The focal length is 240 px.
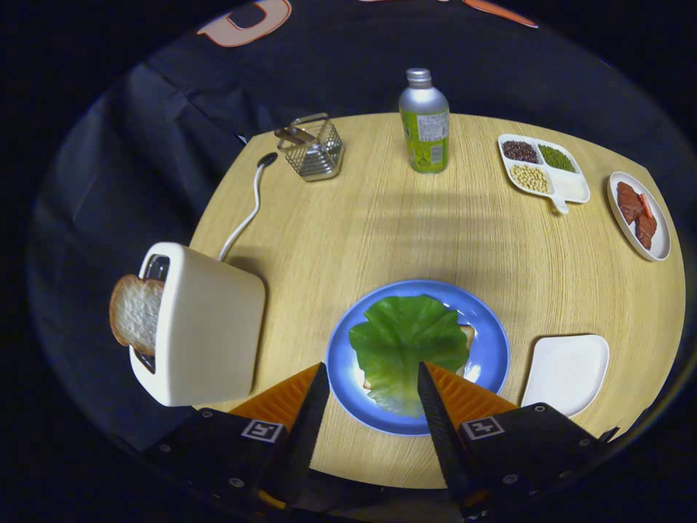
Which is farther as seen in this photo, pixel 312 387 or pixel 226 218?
pixel 226 218

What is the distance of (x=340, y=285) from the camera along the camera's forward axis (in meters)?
0.316

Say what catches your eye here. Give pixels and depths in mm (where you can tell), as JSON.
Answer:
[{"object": "white tray", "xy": [566, 372]}, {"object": "leafy greens", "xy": [407, 341], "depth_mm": 232}, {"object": "blue plate", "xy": [494, 346], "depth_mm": 207}, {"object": "table", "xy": [367, 232], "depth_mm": 334}, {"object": "toaster", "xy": [203, 327], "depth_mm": 223}, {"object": "divided dish", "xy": [573, 187]}]

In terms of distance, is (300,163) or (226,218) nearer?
(300,163)

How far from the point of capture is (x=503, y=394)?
0.642ft

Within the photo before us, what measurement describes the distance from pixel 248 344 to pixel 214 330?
0.070 metres

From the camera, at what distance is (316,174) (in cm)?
38.4

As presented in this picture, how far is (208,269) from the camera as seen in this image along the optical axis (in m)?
0.237

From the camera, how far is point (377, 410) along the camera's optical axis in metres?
0.225

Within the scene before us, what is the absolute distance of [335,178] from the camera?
0.396 meters

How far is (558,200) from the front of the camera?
0.233 metres

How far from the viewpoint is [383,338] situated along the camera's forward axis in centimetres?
24.2

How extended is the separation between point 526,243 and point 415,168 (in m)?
0.211

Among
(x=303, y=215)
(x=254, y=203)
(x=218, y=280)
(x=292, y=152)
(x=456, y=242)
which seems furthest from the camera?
(x=254, y=203)

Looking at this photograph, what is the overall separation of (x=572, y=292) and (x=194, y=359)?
0.473 metres

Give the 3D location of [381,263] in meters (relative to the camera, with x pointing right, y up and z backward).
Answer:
(0.043, -0.003, -0.309)

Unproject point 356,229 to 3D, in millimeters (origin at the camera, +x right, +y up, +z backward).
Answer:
(11, 54, -341)

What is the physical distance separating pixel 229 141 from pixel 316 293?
80.8 centimetres
